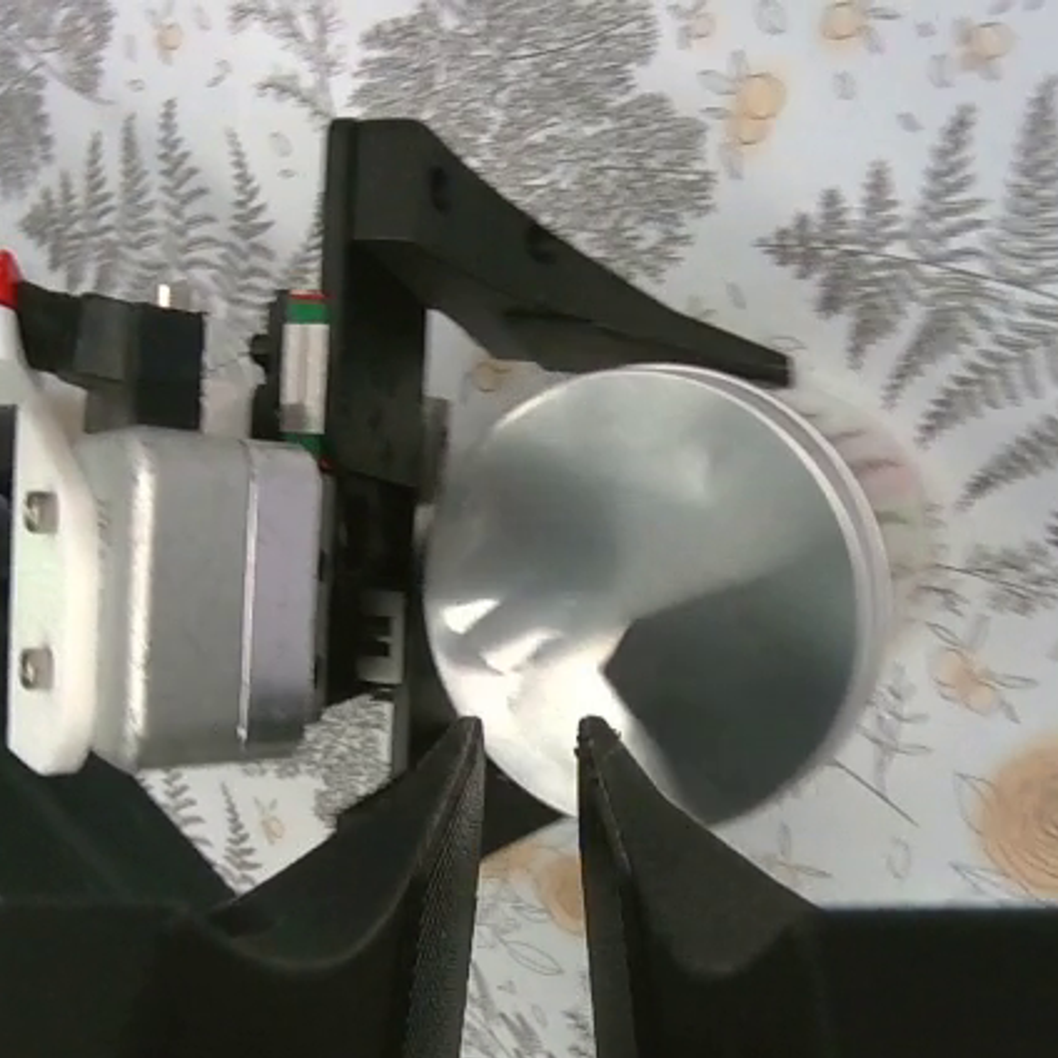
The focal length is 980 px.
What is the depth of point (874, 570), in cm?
15.7
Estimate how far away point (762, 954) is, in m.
0.042
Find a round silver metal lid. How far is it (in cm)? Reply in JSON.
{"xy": [650, 550], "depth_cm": 16.9}
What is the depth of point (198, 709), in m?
0.118
